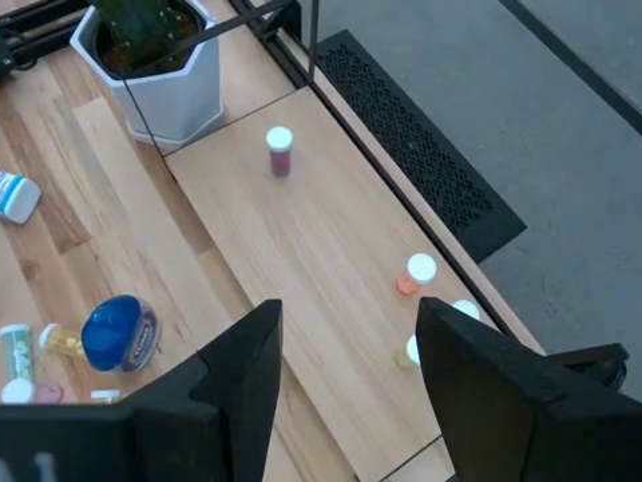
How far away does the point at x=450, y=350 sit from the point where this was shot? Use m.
Approx. 0.085 metres
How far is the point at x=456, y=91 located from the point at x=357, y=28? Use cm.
Approx. 48.7 centimetres
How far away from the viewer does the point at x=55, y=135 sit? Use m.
Approx. 0.546 metres
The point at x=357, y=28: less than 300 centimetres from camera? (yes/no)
Yes
